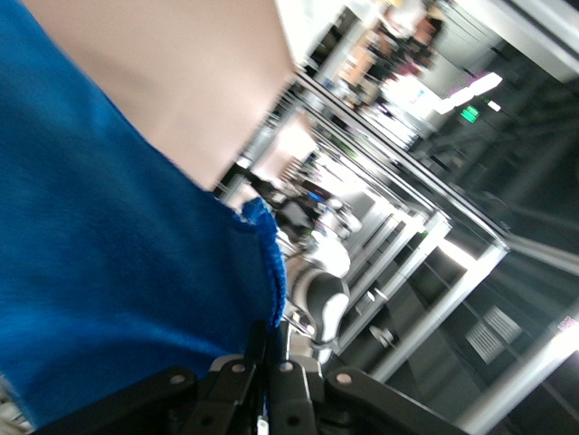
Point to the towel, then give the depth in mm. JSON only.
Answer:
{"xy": [109, 271], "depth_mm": 183}

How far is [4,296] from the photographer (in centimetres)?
16.1

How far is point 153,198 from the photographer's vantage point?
19.6cm

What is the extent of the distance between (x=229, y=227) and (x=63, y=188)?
91 millimetres

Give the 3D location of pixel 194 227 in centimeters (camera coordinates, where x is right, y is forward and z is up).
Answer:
(-5.3, 19.0, -0.3)

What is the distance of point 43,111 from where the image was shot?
7.41 inches

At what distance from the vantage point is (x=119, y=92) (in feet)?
2.014

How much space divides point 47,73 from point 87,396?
17.1 cm

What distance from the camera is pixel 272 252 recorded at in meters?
0.156

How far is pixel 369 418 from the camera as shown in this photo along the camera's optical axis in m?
0.095

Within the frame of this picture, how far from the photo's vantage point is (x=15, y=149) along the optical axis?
0.177 m

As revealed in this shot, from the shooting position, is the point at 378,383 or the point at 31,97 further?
the point at 31,97

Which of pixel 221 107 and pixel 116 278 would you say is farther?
pixel 221 107

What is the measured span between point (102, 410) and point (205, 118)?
0.991 meters

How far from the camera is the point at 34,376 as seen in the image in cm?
15.7

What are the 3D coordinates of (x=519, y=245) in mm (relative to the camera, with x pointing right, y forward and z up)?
(866, 1324, -90)

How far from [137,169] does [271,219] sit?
0.092 m

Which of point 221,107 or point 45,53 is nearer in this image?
point 45,53
